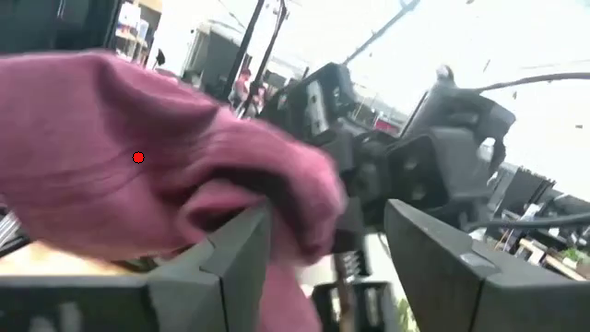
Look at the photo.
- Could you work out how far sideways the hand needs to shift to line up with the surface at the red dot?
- Probably 7.2 cm to the left.
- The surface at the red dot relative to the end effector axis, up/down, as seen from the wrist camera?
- 1.7 cm up in the wrist view.
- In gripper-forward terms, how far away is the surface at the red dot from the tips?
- It's 1.6 cm.
